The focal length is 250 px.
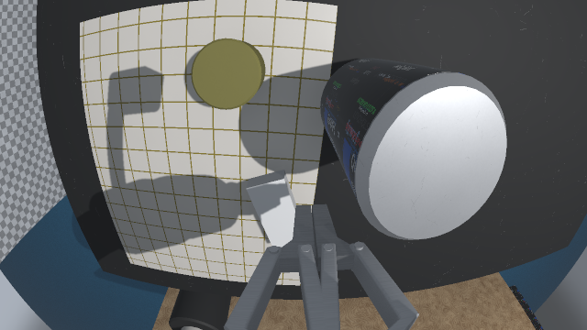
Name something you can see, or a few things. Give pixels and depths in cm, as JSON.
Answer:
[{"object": "can", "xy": [415, 144], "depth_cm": 7.7}, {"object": "block", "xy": [273, 205], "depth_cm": 20.0}, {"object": "cylinder", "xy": [227, 73], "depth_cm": 14.0}]

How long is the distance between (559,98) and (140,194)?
491 millimetres

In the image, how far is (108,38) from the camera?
5.78 inches

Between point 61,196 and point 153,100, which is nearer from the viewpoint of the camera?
point 153,100

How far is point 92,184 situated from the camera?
0.684ft

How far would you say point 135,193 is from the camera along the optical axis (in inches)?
8.33

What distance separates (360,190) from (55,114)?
11.52 inches

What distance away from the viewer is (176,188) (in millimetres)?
209

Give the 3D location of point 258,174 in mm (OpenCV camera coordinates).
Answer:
(-29, 8, 205)

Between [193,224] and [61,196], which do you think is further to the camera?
[61,196]

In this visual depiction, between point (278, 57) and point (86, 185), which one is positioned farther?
point (86, 185)

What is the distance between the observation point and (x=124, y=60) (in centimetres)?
15.7

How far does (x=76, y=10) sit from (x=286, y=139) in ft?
0.763

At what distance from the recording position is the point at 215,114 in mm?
181

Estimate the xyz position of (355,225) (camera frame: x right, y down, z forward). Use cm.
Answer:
(6.0, 5.9, 23.3)

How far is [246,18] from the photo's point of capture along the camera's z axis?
0.151 m

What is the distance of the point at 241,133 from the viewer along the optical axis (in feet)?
0.619

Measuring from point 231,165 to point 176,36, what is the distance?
4.43 inches
